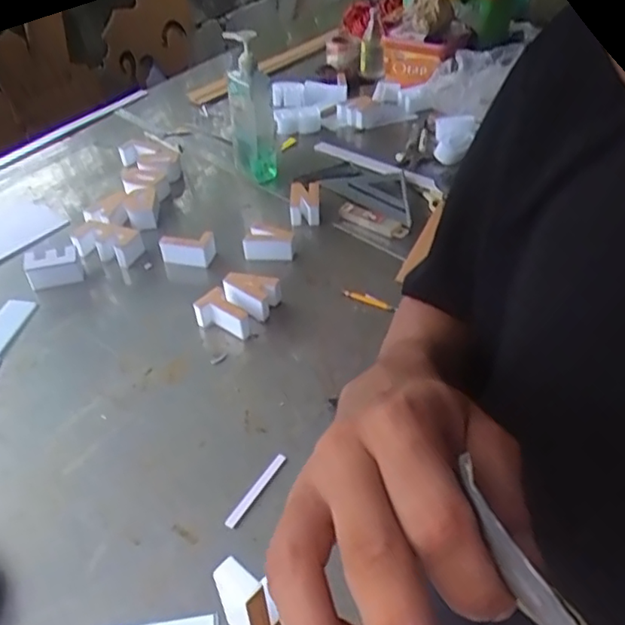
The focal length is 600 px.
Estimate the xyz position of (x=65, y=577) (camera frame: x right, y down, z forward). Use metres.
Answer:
(-0.269, 0.287, 0.647)

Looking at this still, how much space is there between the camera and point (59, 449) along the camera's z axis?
785mm

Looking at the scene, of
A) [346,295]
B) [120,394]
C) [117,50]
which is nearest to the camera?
[120,394]

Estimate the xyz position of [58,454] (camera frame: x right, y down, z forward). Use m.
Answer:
(-0.331, 0.185, 0.777)

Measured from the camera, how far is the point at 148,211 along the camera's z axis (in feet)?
3.664

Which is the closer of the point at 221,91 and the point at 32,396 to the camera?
the point at 32,396

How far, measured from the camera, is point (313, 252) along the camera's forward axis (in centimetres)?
110.7

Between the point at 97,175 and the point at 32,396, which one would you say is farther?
the point at 97,175

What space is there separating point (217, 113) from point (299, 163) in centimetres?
36.4

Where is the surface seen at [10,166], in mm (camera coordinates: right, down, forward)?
(-714, -345, 1411)

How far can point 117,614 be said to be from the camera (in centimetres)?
62.0

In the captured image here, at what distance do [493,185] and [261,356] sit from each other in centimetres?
60.3

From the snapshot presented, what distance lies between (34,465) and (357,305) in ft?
1.719

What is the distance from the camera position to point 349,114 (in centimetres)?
142.8

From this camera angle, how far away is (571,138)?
28.3cm

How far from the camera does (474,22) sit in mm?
1603

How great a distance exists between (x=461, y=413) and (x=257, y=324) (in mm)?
715

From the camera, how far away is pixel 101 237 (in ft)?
3.559

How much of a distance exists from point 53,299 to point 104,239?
14.1 centimetres

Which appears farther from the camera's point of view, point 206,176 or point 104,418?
point 206,176

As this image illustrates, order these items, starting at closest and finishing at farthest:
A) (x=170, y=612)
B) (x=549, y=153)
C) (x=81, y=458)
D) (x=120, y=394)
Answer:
(x=549, y=153) → (x=170, y=612) → (x=81, y=458) → (x=120, y=394)

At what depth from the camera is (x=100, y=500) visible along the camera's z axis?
0.707 m

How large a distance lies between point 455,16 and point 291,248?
0.924m
